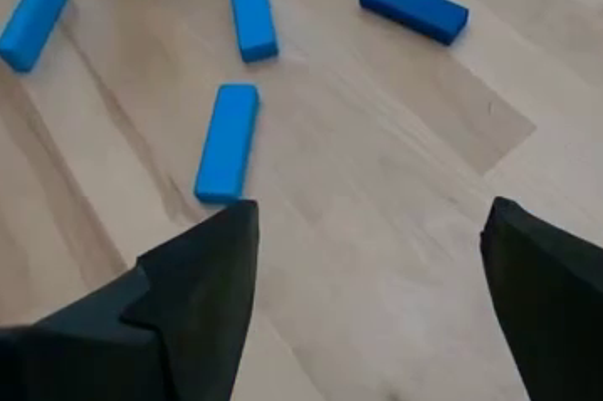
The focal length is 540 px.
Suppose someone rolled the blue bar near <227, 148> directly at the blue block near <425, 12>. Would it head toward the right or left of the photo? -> right
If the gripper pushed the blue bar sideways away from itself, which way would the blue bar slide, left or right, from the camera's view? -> left
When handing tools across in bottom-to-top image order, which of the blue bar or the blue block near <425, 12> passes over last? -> the blue block
